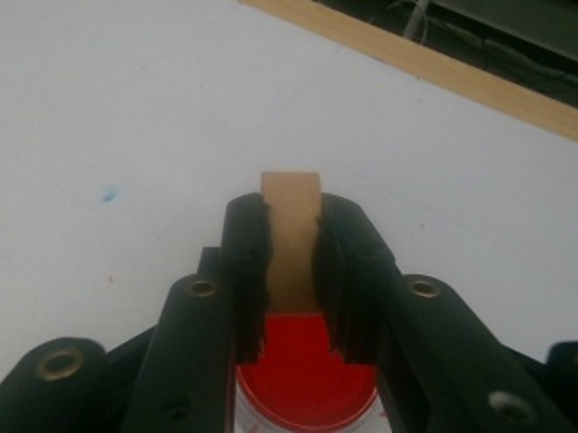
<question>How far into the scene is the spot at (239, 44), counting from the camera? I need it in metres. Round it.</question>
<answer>0.37</answer>
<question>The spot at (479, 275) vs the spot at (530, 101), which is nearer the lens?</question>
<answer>spot at (479, 275)</answer>
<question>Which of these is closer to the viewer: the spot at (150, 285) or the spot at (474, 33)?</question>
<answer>spot at (150, 285)</answer>
